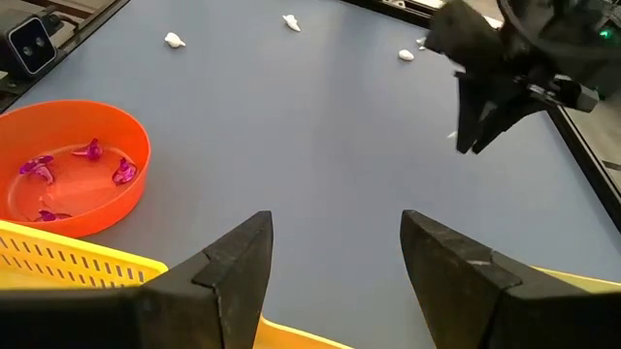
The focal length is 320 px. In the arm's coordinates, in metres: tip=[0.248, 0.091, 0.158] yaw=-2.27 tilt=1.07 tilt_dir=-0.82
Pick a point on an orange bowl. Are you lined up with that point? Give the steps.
Orange bowl: pixel (50, 127)
Spot straight below the gripper: (283, 324)
Gap right in the picture ≈ -0.208 m
Gap up in the picture ≈ 0.144 m
Picture right, in the arm's axes = (cos(yaw), sin(yaw)) = (cos(-2.27), sin(-2.27)) = (-0.644, -0.765)
Picture up, in the arm's axes = (-sin(yaw), cos(yaw)) = (0.765, -0.644)
Move = gap right * picture right + gap up * picture up = -0.208 * (-0.644, -0.765) + 0.144 * (0.765, -0.644) = (0.244, 0.066) m
Target = tip + move = (0.248, 0.091) + (0.244, 0.066) = (0.492, 0.157) m
Distance to move = sqrt(0.244^2 + 0.066^2) = 0.253 m
Lined up (within 0.02 m)? 0.253 >= 0.02, so no
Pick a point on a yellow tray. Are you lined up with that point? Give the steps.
Yellow tray: pixel (49, 261)
Spot straight below the gripper: (283, 324)
Gap right in the picture ≈ -0.156 m
Gap up in the picture ≈ 0.030 m
Picture right, in the arm's axes = (cos(yaw), sin(yaw)) = (cos(-2.27), sin(-2.27)) = (-0.644, -0.765)
Picture up, in the arm's axes = (-sin(yaw), cos(yaw)) = (0.765, -0.644)
Move = gap right * picture right + gap up * picture up = -0.156 * (-0.644, -0.765) + 0.030 * (0.765, -0.644) = (0.123, 0.100) m
Target = tip + move = (0.248, 0.091) + (0.123, 0.100) = (0.371, 0.191) m
Distance to move = sqrt(0.123^2 + 0.100^2) = 0.159 m
Lined up (within 0.02 m)? 0.159 >= 0.02, so no
